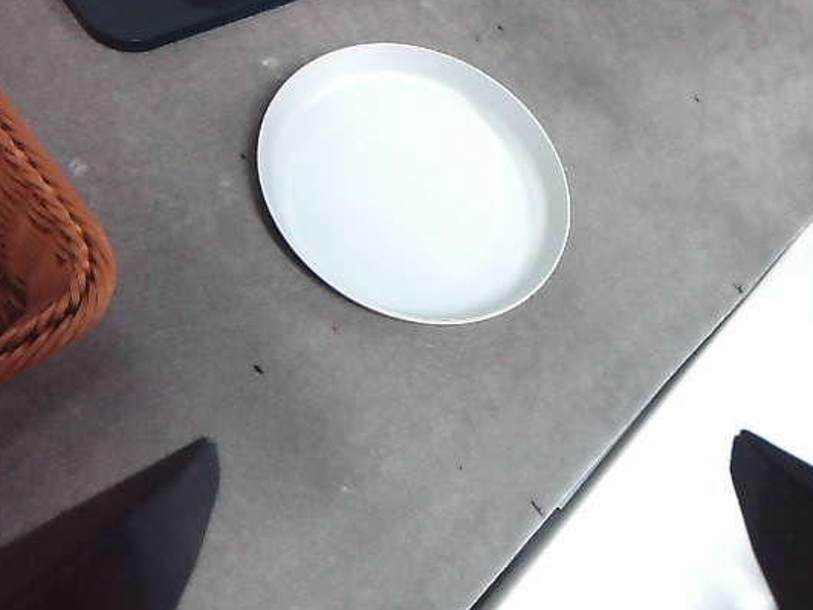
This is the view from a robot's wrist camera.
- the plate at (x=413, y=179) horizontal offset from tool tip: Left 4.0 centimetres.
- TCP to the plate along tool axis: 30.8 centimetres.
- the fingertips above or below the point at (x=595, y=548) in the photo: Above.
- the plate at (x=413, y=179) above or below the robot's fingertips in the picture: Above.
